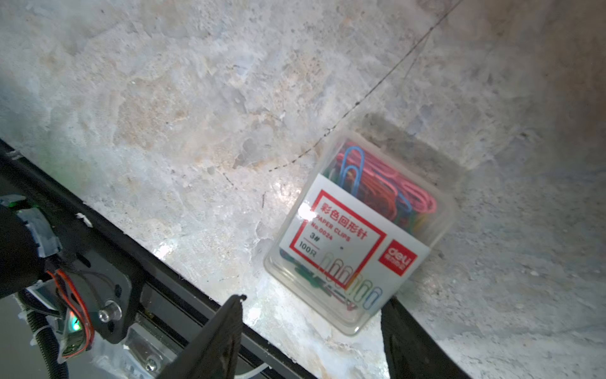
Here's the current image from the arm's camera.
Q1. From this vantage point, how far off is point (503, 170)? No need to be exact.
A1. The depth is 9 cm.

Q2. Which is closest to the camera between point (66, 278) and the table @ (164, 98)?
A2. That's the table @ (164, 98).

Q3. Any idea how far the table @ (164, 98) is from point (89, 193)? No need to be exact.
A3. The distance is about 10 cm.

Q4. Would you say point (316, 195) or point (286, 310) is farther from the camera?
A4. That would be point (286, 310).

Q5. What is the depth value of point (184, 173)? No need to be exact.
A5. It's about 13 cm away.

